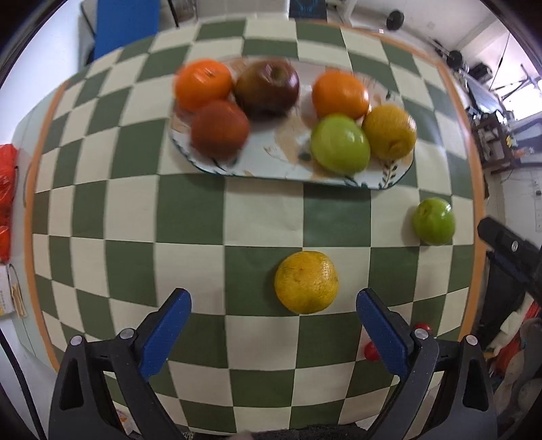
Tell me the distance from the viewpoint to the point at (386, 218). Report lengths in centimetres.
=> 21.7 cm
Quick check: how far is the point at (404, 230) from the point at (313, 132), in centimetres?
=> 16.0 cm
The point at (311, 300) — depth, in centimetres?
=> 15.8 cm
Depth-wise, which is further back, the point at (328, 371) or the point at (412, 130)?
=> the point at (328, 371)
